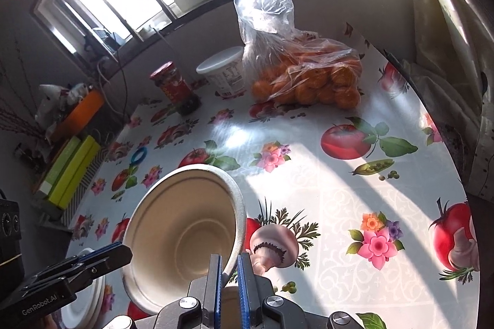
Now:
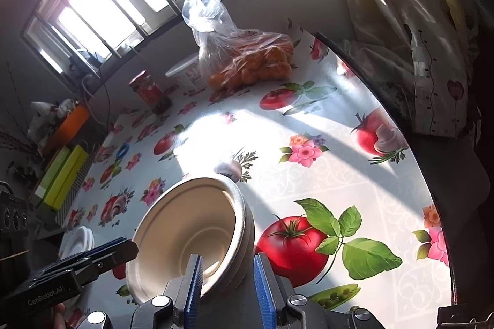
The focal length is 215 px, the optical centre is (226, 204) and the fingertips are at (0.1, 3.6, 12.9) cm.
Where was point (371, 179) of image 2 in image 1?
[435, 299]
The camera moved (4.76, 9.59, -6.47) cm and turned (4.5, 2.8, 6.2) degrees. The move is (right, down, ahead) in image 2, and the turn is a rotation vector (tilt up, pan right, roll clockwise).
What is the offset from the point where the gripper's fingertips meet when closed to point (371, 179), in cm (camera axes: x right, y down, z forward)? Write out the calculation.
In image 1: (435, 299)
Lens distortion: too large to triangulate
Estimated depth ≈ 17.2 cm
Right of the camera ≈ 14.0 cm
Down from the camera ≈ -2.4 cm
Offset = (right, down, depth) − fingertips = (14.0, -2.4, 17.2) − (0.1, 3.6, 12.9) = (13.9, -6.0, 4.3) cm
Would closing now pinch that exact spot? no
